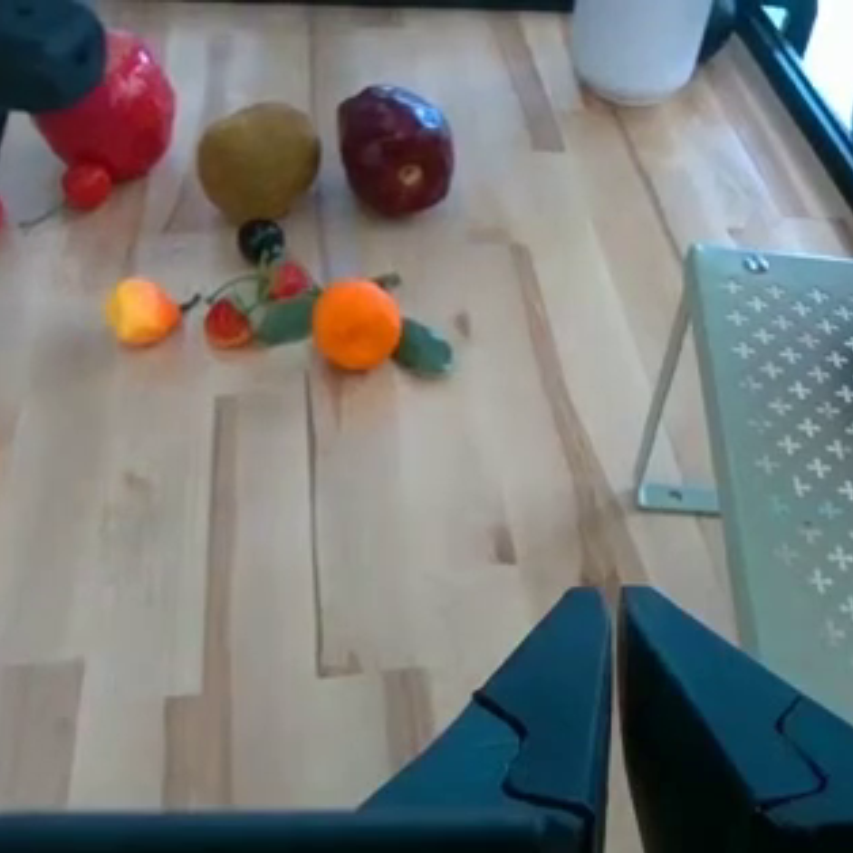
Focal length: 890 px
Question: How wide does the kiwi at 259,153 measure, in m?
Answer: Around 0.069 m

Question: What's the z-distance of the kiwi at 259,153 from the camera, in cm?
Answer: Around 47.7 cm

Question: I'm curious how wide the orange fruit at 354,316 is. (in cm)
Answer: Around 4.2 cm

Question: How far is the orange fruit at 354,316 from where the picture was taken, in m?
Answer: Around 0.425 m

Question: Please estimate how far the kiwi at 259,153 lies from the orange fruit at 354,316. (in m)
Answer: Around 0.128 m

